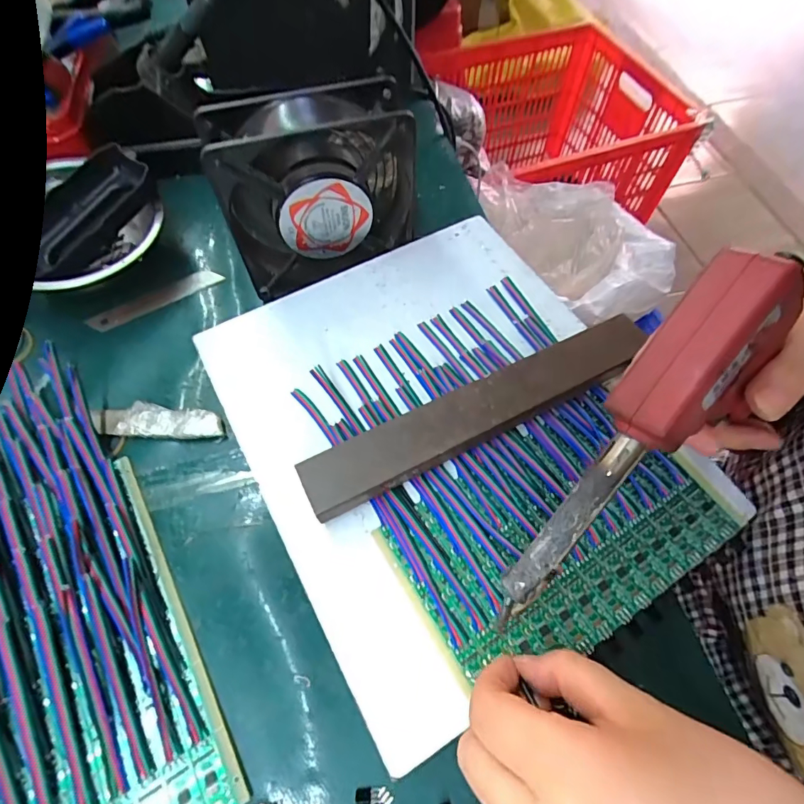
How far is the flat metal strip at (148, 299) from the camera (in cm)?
34.1
